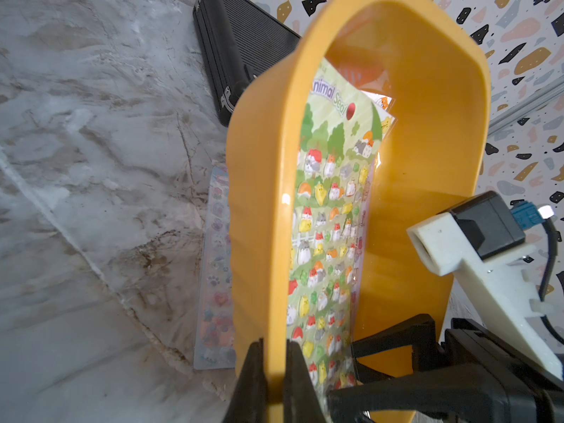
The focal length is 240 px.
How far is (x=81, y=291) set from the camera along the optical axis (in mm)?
154

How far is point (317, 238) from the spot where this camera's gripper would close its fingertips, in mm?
60

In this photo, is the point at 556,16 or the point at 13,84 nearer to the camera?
the point at 13,84

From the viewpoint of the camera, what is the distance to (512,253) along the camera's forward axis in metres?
0.12

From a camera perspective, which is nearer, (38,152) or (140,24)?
(38,152)

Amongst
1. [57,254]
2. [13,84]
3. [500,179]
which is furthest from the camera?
[500,179]

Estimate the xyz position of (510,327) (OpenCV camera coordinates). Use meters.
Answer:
(0.113, 0.054, 0.118)

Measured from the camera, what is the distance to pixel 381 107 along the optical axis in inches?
6.38

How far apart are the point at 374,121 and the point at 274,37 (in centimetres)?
30.6

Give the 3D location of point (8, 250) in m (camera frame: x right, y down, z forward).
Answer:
(-0.169, 0.022, 0.141)

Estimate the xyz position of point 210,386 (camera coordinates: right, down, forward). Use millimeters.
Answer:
(-56, 126, 177)

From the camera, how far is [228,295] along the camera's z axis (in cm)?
21.6

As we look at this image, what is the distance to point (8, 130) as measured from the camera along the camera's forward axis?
0.549ft

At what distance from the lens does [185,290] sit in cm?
19.5

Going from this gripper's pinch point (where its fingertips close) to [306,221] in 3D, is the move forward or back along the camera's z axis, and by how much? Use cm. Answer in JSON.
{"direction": "forward", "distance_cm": 3.1}

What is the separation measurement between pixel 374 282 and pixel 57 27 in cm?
36.0

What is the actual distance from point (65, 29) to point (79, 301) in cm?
24.5

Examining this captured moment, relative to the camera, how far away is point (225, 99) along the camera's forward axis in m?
0.29

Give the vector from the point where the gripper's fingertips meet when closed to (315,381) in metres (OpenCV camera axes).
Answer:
(0.023, 0.042, 0.047)

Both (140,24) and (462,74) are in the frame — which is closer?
(462,74)

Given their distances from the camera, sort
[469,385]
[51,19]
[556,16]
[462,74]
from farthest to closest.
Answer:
[556,16] > [51,19] > [462,74] > [469,385]

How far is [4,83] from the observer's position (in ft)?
0.59

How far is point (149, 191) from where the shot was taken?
0.697 ft

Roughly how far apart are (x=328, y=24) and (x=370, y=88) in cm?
9.6

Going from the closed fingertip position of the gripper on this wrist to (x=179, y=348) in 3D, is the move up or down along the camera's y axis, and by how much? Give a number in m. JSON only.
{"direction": "down", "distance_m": 0.044}

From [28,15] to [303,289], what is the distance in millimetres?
325

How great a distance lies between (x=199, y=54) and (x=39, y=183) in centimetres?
26.6
